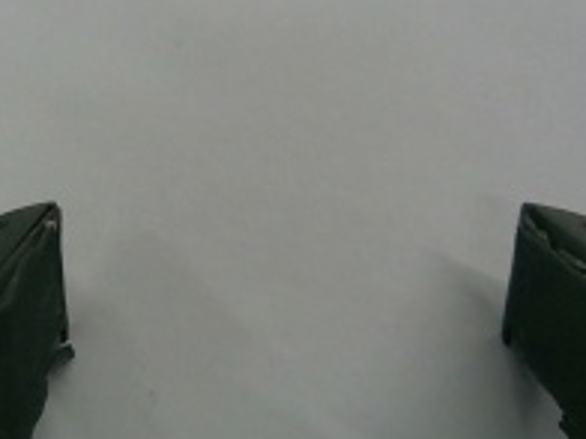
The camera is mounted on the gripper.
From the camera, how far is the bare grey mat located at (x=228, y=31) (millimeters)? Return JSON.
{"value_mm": 139}
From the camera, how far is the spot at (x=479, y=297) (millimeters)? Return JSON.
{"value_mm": 116}
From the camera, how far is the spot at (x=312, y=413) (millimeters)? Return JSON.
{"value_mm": 102}
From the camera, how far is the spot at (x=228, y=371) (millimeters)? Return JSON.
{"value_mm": 104}
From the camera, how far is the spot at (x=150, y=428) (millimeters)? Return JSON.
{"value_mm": 98}
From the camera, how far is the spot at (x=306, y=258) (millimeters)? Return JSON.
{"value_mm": 115}
